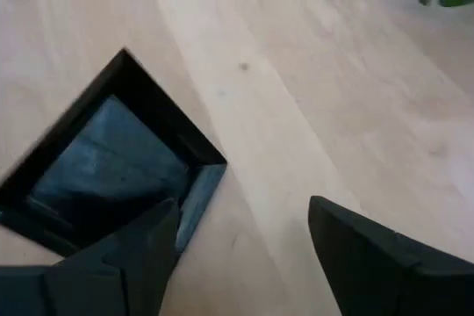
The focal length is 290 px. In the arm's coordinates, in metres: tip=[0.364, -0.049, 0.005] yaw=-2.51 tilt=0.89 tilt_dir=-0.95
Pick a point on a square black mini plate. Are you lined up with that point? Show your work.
Square black mini plate: pixel (156, 167)
Spot straight below the gripper: (238, 220)
Error right in the picture ≈ -0.036 m
Error up in the picture ≈ 0.022 m
Picture right, in the arm's axes = (cos(yaw), sin(yaw)) = (cos(-2.51), sin(-2.51)) = (-0.807, -0.590)
Picture up, in the arm's axes = (-sin(yaw), cos(yaw)) = (0.590, -0.807)
Move = error right × picture right + error up × picture up = -0.036 × (-0.807, -0.590) + 0.022 × (0.590, -0.807) = (0.042, 0.003) m
Goal = tip + move = (0.364, -0.049) + (0.042, 0.003) = (0.406, -0.046) m
Length of the move = √(0.042² + 0.003²) = 0.042 m
Lined up (within 0.02 m)? 0.042 ≥ 0.02, so no
